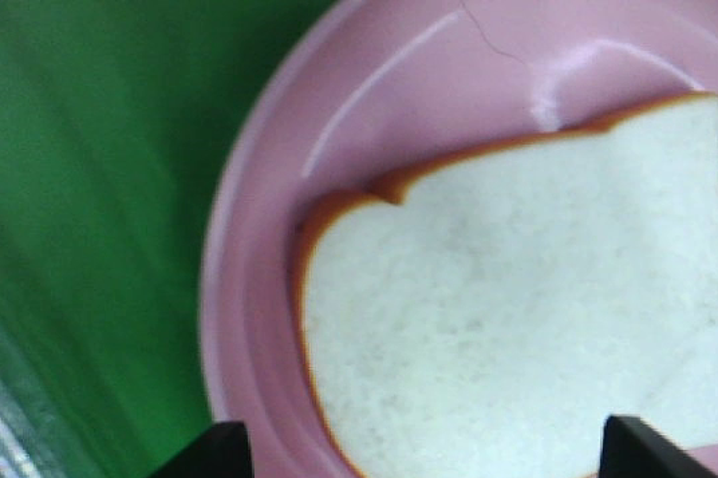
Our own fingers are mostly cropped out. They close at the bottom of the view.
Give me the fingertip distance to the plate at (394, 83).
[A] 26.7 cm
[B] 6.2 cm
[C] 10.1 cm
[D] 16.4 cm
[C] 10.1 cm
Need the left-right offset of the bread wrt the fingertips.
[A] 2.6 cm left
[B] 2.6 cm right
[B] 2.6 cm right
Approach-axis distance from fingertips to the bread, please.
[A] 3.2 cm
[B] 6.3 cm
[B] 6.3 cm
